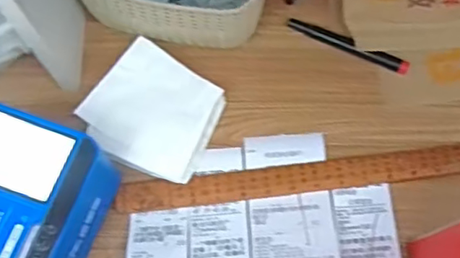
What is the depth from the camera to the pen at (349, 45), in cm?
59.4
